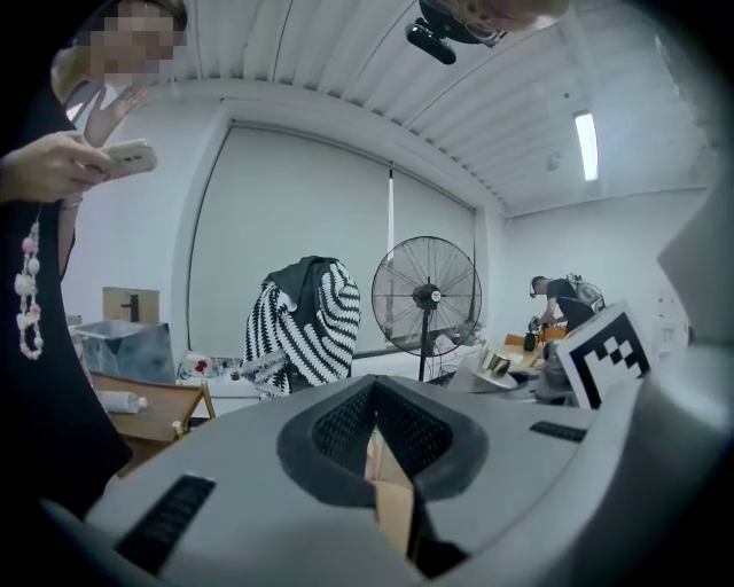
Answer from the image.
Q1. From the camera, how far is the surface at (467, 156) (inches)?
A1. It's 66.4 in away.

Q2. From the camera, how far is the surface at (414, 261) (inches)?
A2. It's 42.2 in away.

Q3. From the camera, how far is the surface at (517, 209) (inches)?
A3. It's 94.1 in away.

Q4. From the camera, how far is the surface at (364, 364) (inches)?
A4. It's 61.0 in away.

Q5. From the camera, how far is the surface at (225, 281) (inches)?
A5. It's 41.6 in away.

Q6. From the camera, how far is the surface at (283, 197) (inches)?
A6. It's 48.5 in away.

